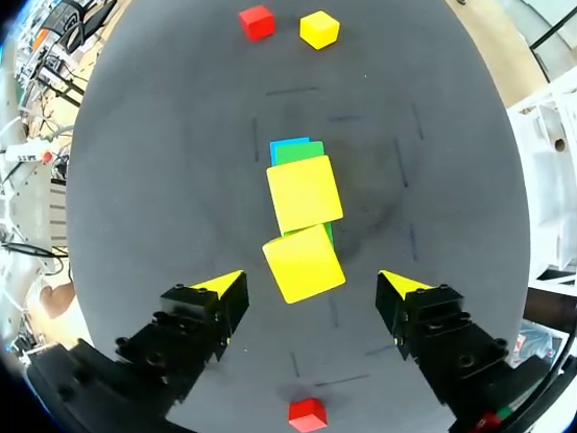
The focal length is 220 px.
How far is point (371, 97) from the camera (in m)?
0.204
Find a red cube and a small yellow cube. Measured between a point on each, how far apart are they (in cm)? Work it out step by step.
Red cube: pixel (258, 25), depth ≈ 18.2 cm
Small yellow cube: pixel (303, 187), depth ≈ 10.0 cm
Difference in the image plane ≈ 19.3 cm
Depth difference = 18.2 − 10.0 = 8.2 cm
Total distance = √(difference in the image plane² + depth difference²) = √(19.3² + 8.2²) = 21.0 cm
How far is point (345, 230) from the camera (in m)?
0.188
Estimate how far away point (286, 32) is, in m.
0.207
